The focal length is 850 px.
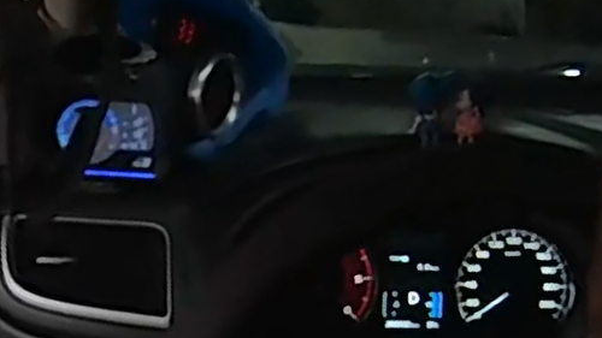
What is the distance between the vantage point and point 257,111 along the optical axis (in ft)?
2.329

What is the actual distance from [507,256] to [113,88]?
34.4cm

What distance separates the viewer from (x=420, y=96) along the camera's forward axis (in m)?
0.526

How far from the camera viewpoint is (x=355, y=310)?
0.696 metres

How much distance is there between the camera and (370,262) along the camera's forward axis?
69.5 cm

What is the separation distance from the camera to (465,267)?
0.703 metres

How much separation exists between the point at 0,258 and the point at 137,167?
0.369 feet

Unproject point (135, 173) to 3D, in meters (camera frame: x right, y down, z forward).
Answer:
(-0.121, 0.004, 0.640)

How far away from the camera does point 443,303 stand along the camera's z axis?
0.702 meters

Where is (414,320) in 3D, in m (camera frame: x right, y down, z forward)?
(0.095, 0.126, 0.703)

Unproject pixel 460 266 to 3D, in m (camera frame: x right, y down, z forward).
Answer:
(0.133, 0.081, 0.701)

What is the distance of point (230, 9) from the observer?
67.0 centimetres

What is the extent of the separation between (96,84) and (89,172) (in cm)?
6.6

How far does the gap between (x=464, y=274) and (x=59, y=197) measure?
0.324 meters

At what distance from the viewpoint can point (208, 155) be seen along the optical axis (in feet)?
2.146

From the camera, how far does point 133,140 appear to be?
2.107 ft

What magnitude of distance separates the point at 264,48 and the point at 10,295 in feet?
0.932

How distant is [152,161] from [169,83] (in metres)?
0.060
